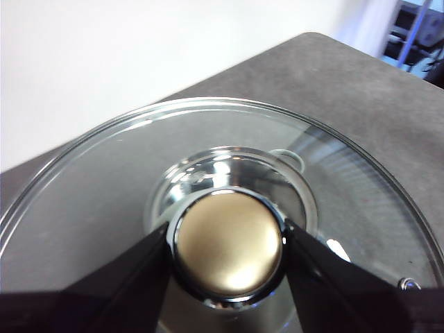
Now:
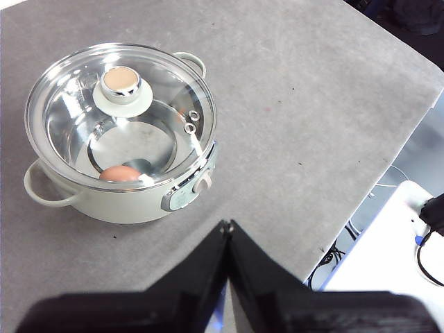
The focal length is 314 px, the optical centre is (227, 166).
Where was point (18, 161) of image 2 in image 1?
hidden
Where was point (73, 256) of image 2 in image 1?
out of view
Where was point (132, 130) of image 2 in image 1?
hidden
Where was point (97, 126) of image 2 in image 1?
hidden
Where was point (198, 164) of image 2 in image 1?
hidden
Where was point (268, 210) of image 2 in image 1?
hidden
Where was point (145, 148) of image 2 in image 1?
hidden
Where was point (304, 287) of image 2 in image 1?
on the gripper
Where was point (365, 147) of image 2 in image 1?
out of view
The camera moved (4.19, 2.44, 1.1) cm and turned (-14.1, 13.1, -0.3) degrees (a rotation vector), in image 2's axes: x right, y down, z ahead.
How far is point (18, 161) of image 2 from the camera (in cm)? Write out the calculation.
Match in image 1: hidden, so can't triangulate
Depth ~ 50.9 cm
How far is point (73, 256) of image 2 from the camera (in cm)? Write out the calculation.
Match in image 1: out of view, so can't triangulate
Depth ~ 45.6 cm
